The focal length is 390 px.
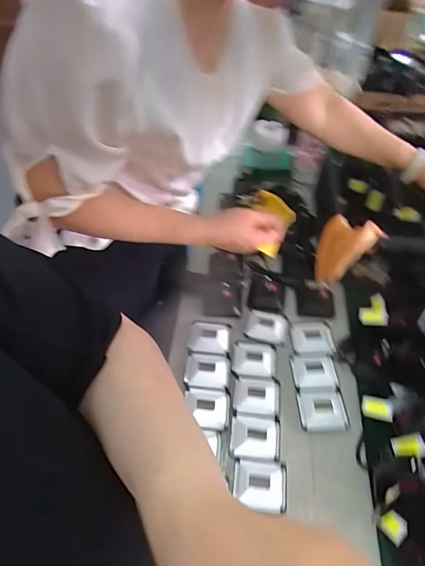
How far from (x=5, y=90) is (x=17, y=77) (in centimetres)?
2.0

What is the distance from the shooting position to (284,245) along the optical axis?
0.841m

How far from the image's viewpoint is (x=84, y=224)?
20.12 inches

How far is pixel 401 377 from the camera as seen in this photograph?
0.692 metres

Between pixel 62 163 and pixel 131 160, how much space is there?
0.385 ft

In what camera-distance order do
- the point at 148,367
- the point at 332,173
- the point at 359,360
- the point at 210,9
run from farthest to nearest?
the point at 332,173 → the point at 359,360 → the point at 210,9 → the point at 148,367

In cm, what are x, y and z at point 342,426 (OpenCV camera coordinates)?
(21.5, 23.7, 63.8)

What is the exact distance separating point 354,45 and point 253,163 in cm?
36.5

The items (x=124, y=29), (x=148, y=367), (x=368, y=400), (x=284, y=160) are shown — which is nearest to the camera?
(x=148, y=367)

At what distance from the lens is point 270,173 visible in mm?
1036

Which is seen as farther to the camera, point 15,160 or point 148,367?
point 15,160

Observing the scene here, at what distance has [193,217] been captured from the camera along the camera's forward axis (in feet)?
1.829

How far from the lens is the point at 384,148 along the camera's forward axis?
2.668ft

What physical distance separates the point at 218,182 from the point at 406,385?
72.5cm

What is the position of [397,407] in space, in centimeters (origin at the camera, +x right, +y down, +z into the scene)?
(31.7, 21.3, 65.9)

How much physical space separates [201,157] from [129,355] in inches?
16.21

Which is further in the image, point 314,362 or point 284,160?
point 284,160

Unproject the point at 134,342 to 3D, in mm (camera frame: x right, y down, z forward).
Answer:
(-64, 49, 318)

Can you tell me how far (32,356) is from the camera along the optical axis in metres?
0.226

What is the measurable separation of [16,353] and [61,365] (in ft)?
0.106

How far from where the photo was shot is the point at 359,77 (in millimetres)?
891

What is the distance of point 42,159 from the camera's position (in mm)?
443

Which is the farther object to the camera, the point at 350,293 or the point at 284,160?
the point at 284,160
